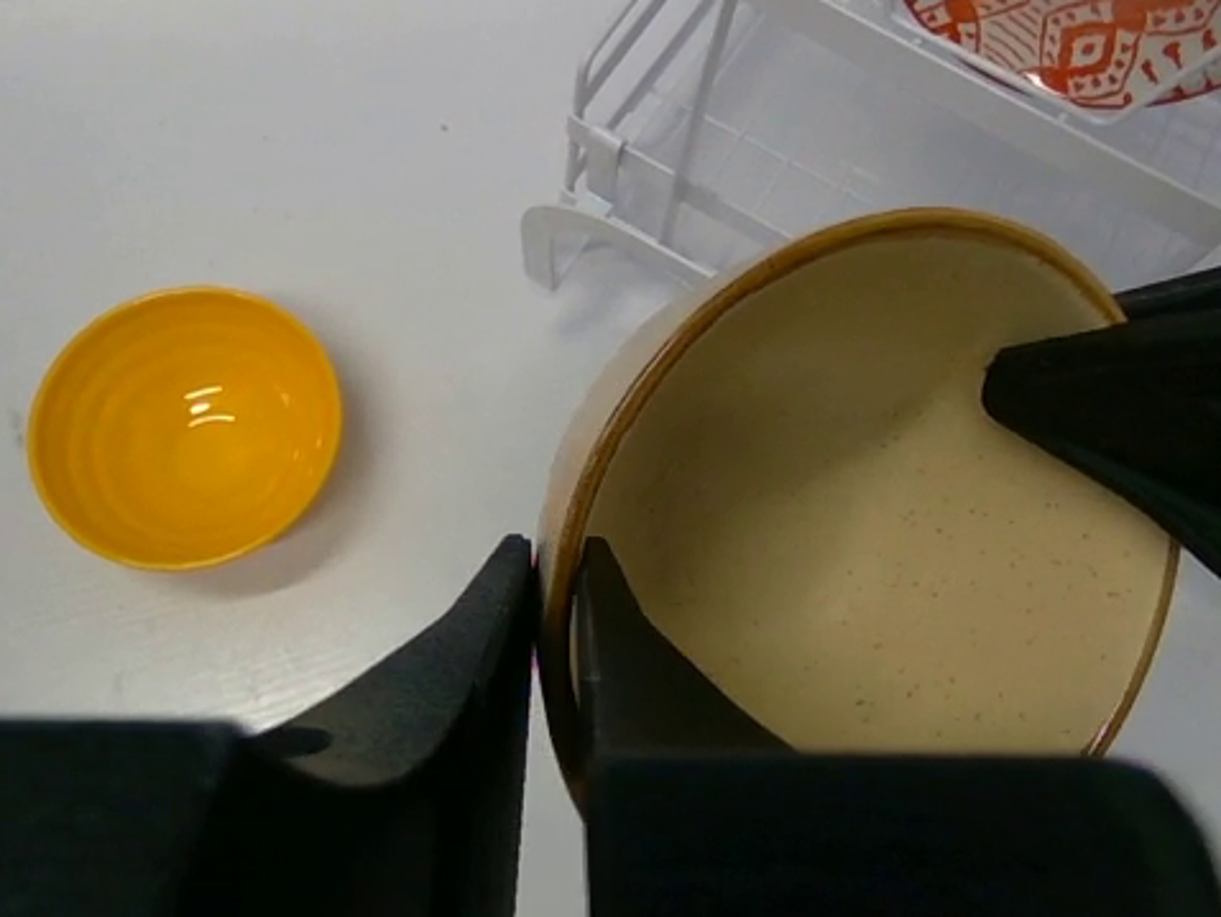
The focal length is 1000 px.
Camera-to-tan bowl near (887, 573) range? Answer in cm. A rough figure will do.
20

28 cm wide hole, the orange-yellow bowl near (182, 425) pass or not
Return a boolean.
true

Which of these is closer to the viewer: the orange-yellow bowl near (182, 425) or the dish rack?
orange-yellow bowl

